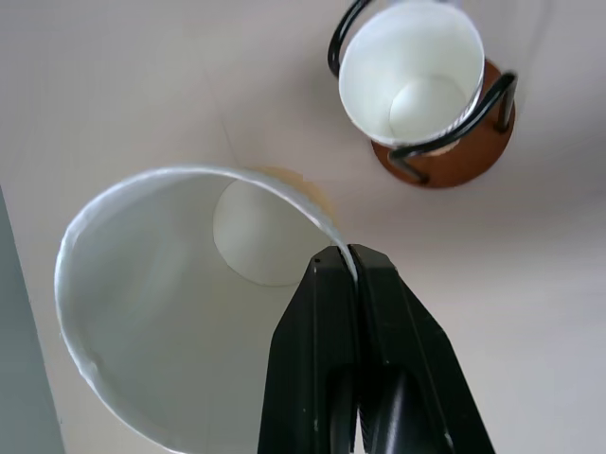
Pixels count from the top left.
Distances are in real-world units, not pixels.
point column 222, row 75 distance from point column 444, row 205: 25.4 cm
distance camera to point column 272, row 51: 35.0 cm
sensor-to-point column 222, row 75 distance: 37.9 cm
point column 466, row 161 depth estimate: 28.1 cm
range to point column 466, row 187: 29.3 cm
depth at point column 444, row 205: 30.0 cm
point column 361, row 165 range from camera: 32.3 cm
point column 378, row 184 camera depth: 32.0 cm
